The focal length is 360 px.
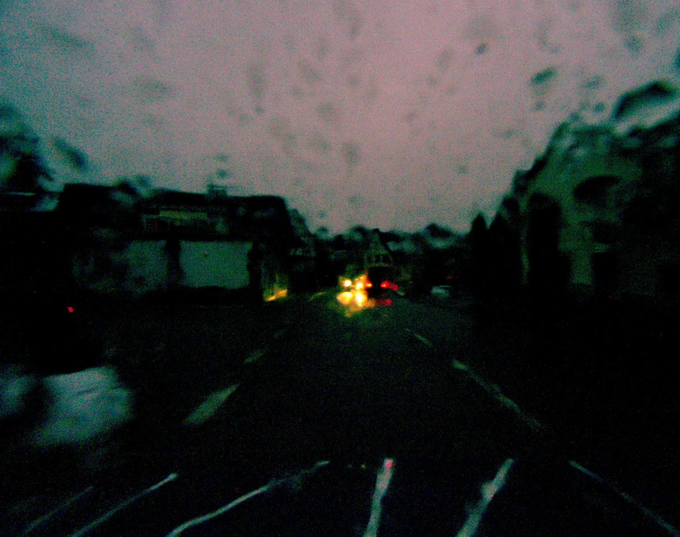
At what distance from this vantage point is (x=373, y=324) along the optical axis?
12.5 m

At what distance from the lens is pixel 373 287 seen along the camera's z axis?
3358 cm

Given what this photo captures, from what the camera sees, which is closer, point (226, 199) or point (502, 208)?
point (226, 199)

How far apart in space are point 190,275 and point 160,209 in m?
12.1

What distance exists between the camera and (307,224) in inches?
2039

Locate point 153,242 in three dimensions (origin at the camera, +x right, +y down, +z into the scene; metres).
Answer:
(-10.52, -1.43, 22.46)

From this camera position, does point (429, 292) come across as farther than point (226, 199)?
No

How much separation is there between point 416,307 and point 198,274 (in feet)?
44.3

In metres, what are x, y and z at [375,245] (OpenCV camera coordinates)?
(5.84, -3.60, 56.28)

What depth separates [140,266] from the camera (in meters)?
22.3

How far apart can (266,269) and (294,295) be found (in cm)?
1108

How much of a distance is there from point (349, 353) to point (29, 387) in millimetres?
5044

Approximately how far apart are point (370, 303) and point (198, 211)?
63.4ft

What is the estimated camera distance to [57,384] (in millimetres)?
6406

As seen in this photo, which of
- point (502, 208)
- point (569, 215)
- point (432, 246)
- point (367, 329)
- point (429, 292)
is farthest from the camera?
point (432, 246)

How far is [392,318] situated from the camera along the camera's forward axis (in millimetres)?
14018

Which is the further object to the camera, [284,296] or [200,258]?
[284,296]

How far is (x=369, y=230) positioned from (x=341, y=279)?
9641 millimetres

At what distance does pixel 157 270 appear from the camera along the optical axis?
22.5 meters

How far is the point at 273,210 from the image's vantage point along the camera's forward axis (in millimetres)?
38134

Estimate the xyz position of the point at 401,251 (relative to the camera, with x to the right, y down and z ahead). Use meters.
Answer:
(11.56, -3.11, 65.20)

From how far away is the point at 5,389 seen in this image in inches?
212

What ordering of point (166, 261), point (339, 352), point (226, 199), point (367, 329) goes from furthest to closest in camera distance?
point (226, 199), point (166, 261), point (367, 329), point (339, 352)
